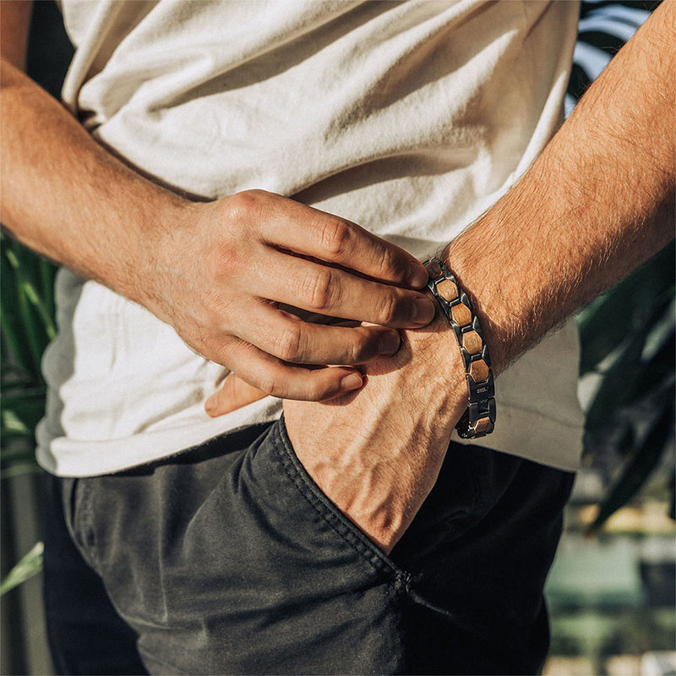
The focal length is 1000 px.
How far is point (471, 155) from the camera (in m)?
0.518
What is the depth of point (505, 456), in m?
0.496
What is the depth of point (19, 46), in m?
0.600
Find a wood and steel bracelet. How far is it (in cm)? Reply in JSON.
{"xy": [468, 351], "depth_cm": 43.6}
